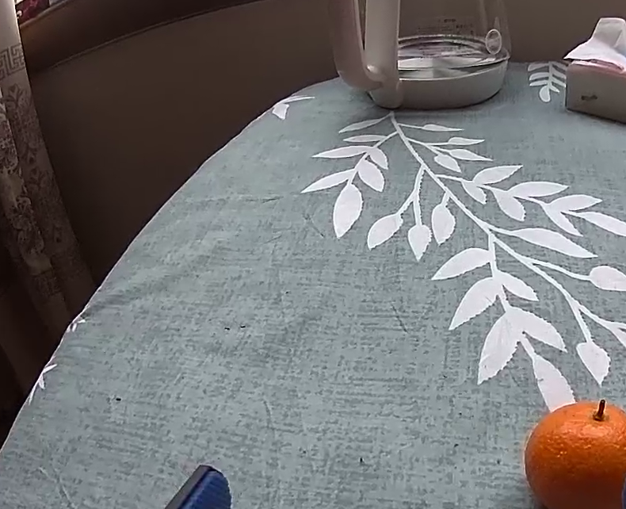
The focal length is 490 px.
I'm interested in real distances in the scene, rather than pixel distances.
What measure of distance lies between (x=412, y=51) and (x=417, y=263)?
28.5cm

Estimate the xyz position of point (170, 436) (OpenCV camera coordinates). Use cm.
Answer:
(-5.9, 6.9, 18.0)

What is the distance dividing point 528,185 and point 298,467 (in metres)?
0.223

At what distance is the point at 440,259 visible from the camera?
243mm

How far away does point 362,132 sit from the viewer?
1.257 feet

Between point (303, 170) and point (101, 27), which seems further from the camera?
point (101, 27)

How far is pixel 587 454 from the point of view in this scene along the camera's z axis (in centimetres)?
11.1

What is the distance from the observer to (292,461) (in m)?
0.163

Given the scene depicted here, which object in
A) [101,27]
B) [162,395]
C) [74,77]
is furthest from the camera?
[74,77]

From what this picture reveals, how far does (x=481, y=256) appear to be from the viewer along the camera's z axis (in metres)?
0.240

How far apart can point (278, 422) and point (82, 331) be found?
136 mm

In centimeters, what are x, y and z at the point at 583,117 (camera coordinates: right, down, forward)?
(22.8, -12.9, 37.0)

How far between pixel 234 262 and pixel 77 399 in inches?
4.41

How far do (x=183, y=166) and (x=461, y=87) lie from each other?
0.529 metres

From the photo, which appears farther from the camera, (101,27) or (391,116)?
(101,27)

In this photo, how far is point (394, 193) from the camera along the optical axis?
298 mm

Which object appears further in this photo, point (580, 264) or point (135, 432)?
point (580, 264)

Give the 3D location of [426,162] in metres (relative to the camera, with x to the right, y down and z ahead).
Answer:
(0.076, -0.065, 0.328)

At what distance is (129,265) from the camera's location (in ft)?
0.942

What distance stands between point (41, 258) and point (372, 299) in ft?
2.720

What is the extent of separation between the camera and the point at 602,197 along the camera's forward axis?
0.264 metres

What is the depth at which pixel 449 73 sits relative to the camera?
417mm

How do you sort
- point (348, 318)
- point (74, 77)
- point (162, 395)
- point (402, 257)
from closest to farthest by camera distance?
point (162, 395) → point (348, 318) → point (402, 257) → point (74, 77)
